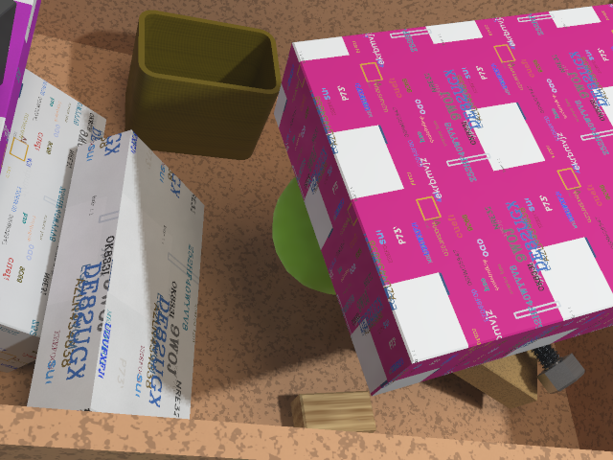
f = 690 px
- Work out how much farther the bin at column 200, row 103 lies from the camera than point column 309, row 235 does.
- Around 5.0 in deeper.
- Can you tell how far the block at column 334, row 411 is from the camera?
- Roughly 17.8 in from the viewpoint.
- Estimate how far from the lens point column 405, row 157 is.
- It's about 12.4 in away.
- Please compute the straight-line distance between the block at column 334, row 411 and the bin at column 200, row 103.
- I'd say 9.3 in.
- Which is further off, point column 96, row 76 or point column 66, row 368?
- Point column 96, row 76 is further away.
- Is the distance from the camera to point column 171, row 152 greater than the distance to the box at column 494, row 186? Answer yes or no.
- yes
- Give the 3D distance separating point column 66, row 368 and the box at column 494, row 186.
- Roughly 9.0 in.
